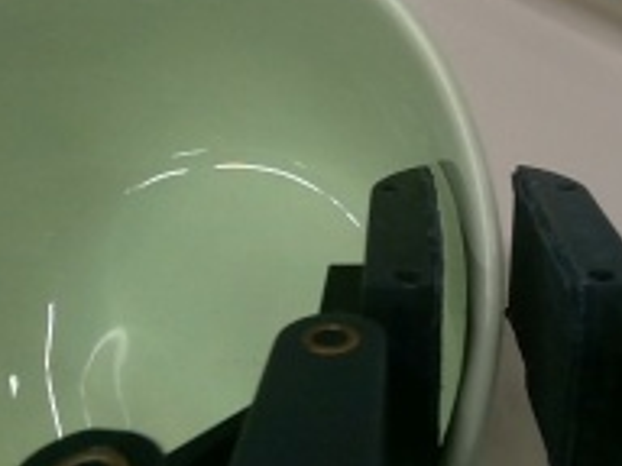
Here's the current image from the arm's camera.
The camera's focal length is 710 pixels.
Measured from the camera, the closer of the point at [487, 50] and the point at [565, 254] is the point at [565, 254].
The estimated distance from the point at [127, 318] to the point at [416, 435] is 3 inches.
The distance between the lens and the point at [176, 147] is 5 inches.
As for the point at [127, 318] and the point at [416, 435], the farther away is the point at [127, 318].
The camera sees the point at [594, 95] at a depth of 5 inches.
